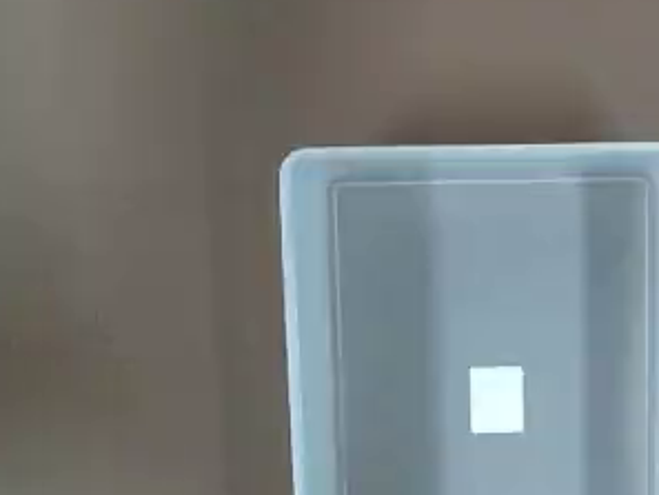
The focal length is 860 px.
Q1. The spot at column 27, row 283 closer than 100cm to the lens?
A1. yes

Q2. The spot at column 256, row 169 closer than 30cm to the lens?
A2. no

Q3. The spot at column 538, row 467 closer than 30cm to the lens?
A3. no

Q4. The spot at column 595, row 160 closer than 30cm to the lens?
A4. no

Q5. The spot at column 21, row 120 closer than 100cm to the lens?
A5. yes

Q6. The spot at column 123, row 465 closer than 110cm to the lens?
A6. yes

